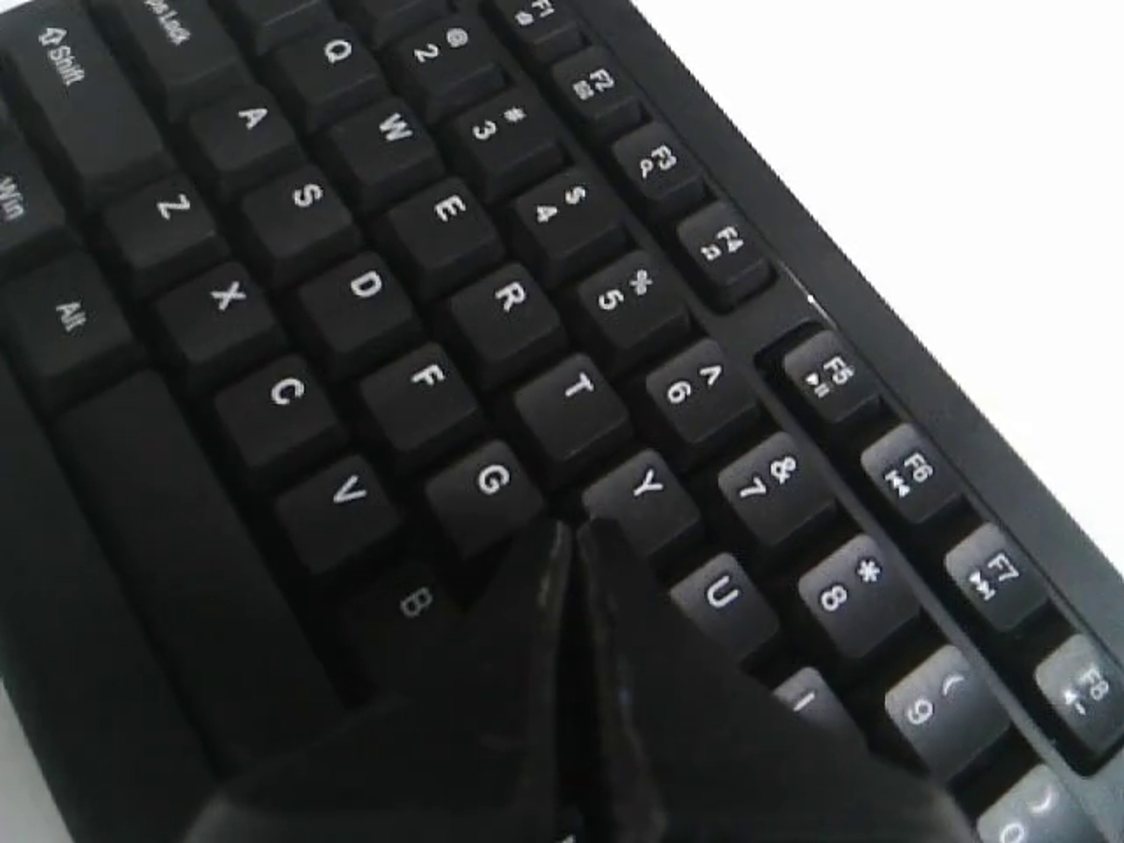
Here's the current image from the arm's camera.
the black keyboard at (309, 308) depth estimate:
13.6 cm
